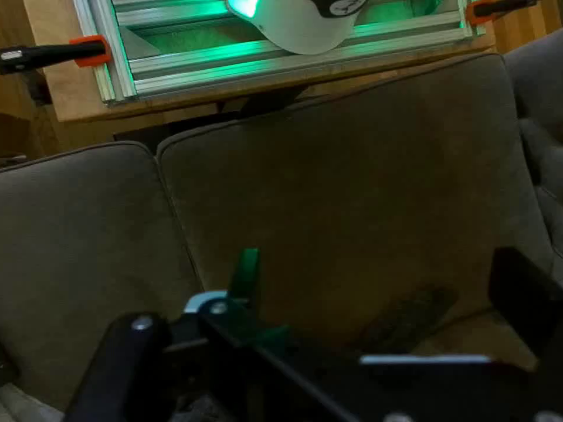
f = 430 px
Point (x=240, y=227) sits 83.8 cm from the camera.
